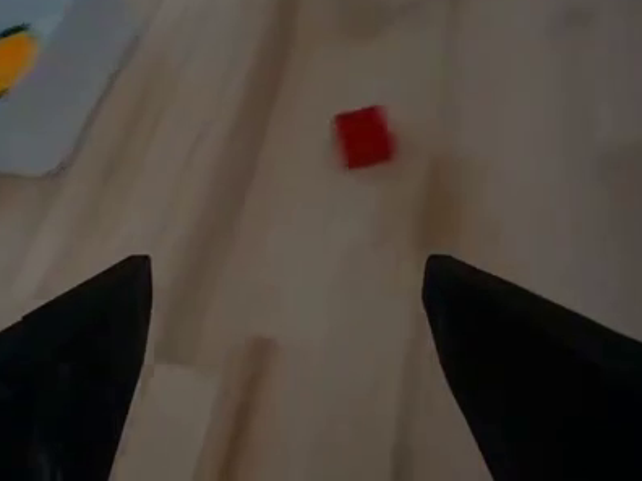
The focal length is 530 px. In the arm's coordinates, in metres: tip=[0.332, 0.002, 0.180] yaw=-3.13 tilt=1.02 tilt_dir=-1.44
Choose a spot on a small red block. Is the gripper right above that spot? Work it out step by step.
Small red block: at (365, 140)
Going straight down, the gripper lands at: (344, 461)
Gap right in the picture: about 0.034 m
Gap up in the picture: about 0.176 m
Picture right, in the arm's axes = (cos(yaw), sin(yaw)) = (cos(-3.13), sin(-3.13)) = (-1.000, -0.012)
Picture up, in the arm's axes = (-sin(yaw), cos(yaw)) = (0.012, -1.000)
Move = gap right * picture right + gap up * picture up = 0.034 * (-1.000, -0.012) + 0.176 * (0.012, -1.000) = (-0.032, -0.176) m
Goal = tip + move = (0.332, 0.002) + (-0.032, -0.176) = (0.300, -0.174) m
Length of the move = sqrt((-0.032)^2 + (-0.176)^2) = 0.179 m
Lined up (within 0.02 m)? 0.179 >= 0.02, so no
